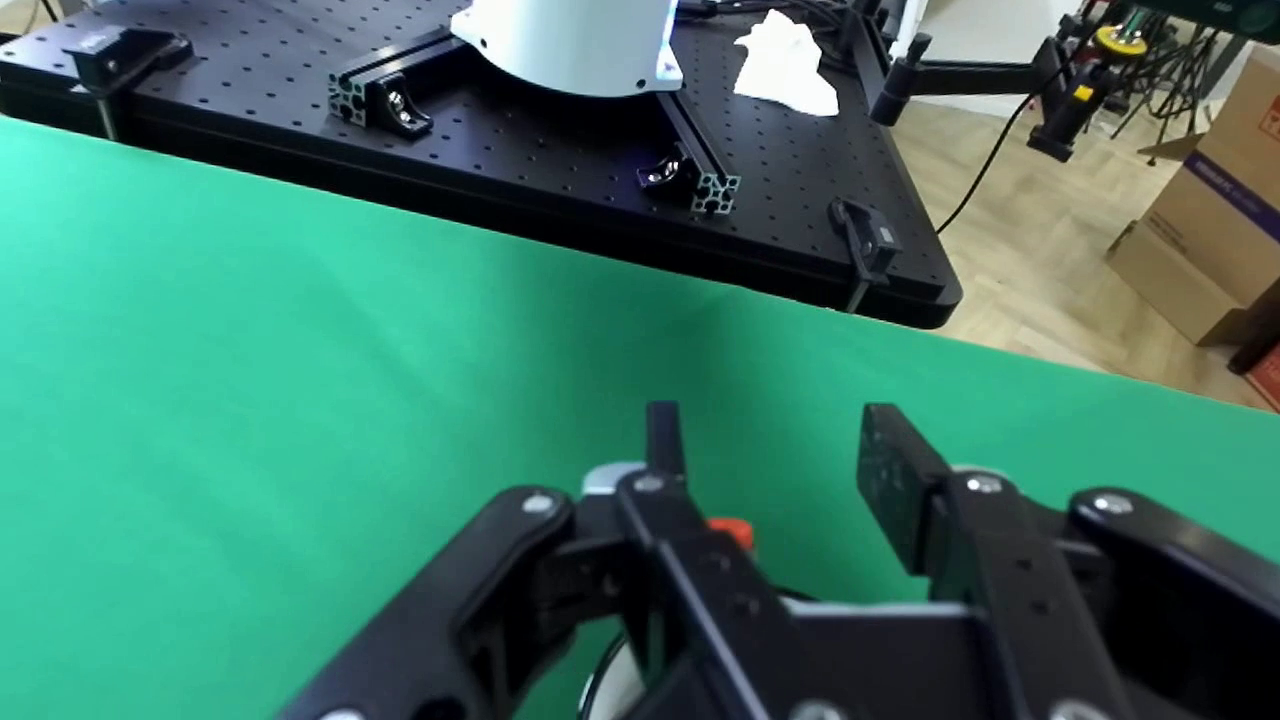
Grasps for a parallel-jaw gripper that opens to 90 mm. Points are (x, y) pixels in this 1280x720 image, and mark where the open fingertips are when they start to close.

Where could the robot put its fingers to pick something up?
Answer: [[841, 247], [914, 264]]

